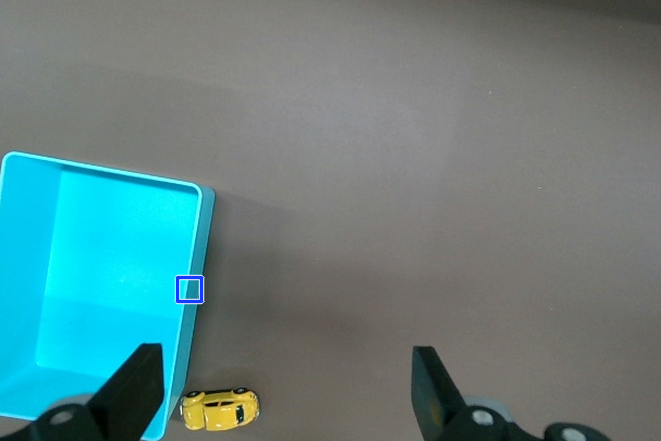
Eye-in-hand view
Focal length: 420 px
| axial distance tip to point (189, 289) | 36.8 centimeters. |
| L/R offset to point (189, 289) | 15.1 centimeters left. |
